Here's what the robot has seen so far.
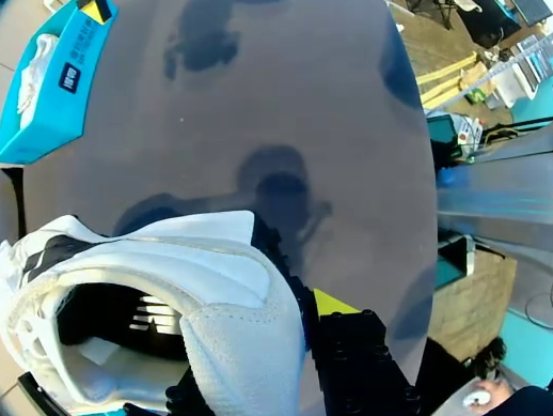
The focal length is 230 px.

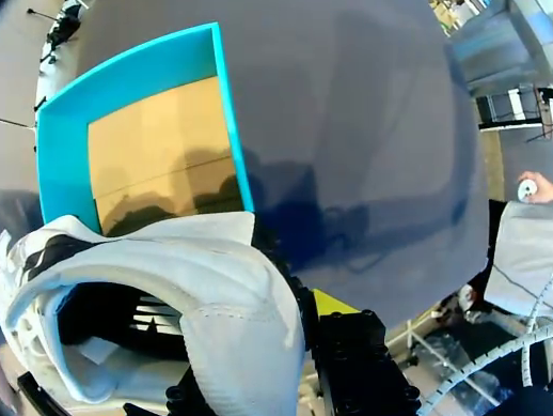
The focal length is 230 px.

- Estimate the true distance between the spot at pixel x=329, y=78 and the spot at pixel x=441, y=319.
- Approximately 203.3 centimeters.
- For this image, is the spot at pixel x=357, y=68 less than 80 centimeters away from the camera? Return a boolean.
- True
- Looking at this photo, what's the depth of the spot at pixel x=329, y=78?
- Approximately 35.5 centimeters.
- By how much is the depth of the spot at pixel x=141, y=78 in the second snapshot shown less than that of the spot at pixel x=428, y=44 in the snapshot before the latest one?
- 78.7 centimeters.
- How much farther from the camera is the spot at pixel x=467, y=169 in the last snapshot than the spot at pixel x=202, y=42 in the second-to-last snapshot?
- 11.9 centimeters.
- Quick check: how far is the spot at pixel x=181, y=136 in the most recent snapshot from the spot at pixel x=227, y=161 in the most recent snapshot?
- Approximately 8.9 centimeters.
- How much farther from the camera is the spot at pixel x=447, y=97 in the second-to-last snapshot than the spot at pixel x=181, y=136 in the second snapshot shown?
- 72.1 centimeters.
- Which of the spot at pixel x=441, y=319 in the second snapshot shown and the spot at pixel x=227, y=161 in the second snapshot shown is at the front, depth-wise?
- The spot at pixel x=227, y=161 in the second snapshot shown.
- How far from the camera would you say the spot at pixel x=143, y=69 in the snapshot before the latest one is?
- Approximately 30.4 centimeters.
